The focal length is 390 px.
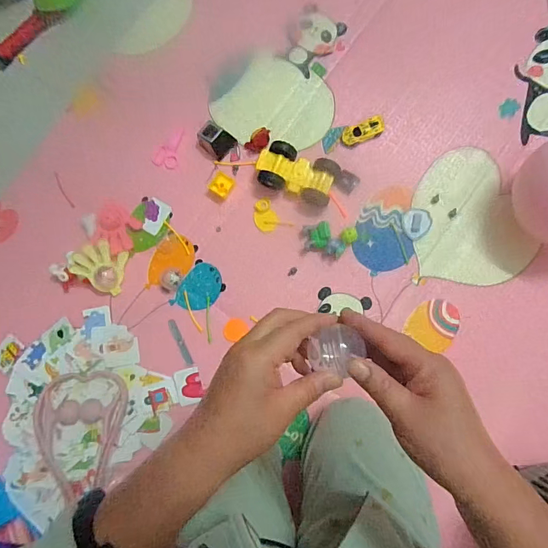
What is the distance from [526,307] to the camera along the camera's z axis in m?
0.738

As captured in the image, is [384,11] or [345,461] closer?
[345,461]

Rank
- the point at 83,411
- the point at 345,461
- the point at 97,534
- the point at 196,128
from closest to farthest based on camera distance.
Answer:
the point at 97,534 < the point at 345,461 < the point at 83,411 < the point at 196,128

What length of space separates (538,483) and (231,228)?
26.37 inches

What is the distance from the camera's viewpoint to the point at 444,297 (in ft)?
2.438

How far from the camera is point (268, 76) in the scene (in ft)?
2.701

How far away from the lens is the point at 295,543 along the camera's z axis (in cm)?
54.8

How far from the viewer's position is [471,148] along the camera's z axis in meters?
0.767

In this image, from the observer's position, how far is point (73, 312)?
797mm

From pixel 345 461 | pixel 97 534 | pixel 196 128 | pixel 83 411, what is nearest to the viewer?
pixel 97 534

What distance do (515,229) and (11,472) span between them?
1.087 metres

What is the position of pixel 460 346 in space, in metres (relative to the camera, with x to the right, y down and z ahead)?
(0.347, 0.135, 0.729)

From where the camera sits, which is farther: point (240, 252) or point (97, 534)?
point (240, 252)

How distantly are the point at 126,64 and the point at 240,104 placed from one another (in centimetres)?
29.7

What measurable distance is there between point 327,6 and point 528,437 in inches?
36.94

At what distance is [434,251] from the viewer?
756 millimetres

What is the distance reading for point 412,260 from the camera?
29.85 inches

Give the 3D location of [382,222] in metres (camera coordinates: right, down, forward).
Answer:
(0.214, -0.101, 0.772)

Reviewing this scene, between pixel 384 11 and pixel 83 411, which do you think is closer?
pixel 83 411

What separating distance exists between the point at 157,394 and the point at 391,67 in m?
0.810

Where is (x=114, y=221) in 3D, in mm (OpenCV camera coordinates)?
(-324, -106, 795)

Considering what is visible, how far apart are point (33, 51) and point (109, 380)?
0.766 m

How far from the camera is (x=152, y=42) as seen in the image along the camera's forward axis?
875mm
